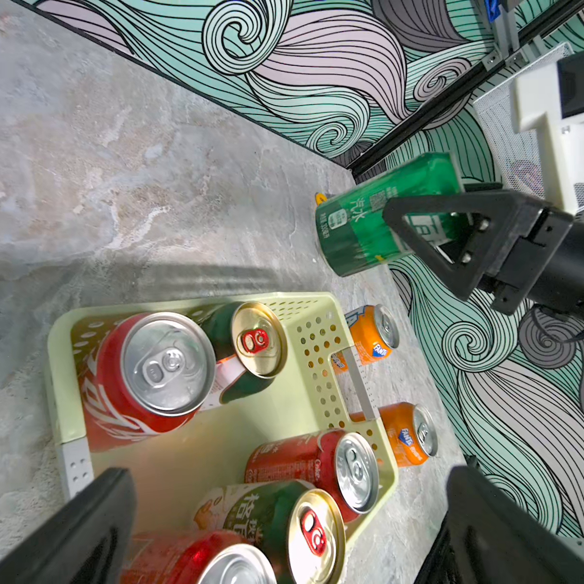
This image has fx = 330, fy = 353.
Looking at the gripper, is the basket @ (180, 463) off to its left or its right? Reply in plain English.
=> Left.
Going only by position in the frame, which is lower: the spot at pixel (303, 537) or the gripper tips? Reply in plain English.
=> The spot at pixel (303, 537) is lower in the frame.
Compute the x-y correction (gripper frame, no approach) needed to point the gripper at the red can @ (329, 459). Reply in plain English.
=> Go 31 mm to the right and 128 mm down.
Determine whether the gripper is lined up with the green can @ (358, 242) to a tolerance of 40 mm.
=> no
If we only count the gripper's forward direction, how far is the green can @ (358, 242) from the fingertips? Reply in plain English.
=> 193 mm from the fingertips.
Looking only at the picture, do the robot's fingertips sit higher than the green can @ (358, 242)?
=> No.
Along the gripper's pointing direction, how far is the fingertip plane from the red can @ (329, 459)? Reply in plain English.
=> Roughly 109 mm ahead of the tips.
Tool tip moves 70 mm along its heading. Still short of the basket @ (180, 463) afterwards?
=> yes
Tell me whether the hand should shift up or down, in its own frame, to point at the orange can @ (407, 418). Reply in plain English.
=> The gripper should go down.
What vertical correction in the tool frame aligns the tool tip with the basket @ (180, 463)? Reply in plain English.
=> For the arm to point straight at the basket @ (180, 463), its up/down shift in the gripper's own frame is 151 mm down.
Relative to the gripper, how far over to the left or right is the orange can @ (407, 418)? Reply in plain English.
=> It's 134 mm to the right.
